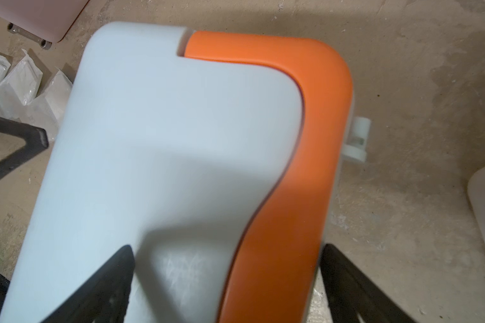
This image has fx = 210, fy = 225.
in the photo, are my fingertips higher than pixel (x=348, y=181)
No.
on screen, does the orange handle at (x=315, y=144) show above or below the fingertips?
In the image, the orange handle at (x=315, y=144) is above the fingertips.
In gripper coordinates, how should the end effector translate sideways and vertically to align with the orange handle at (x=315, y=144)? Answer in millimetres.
Shift 35 mm to the right and 47 mm up.
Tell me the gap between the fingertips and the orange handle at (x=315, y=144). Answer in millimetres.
Around 60 mm to the orange handle at (x=315, y=144).
